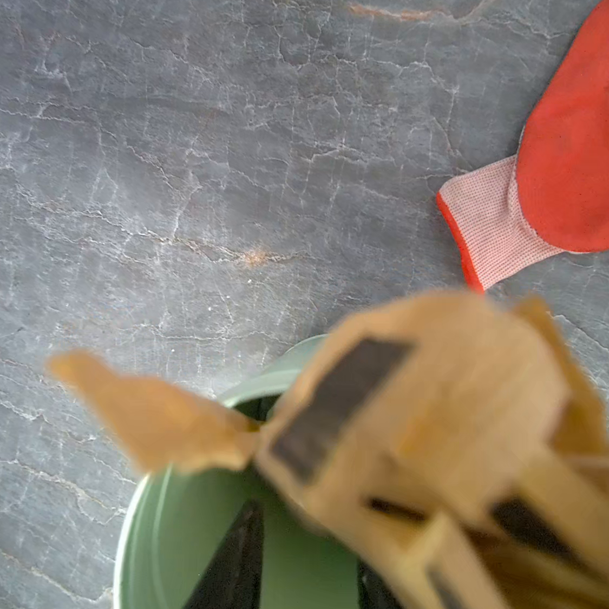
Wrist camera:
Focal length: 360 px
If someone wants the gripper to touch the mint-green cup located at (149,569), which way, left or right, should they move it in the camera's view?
Left
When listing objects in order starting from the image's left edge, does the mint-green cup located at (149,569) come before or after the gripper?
Before
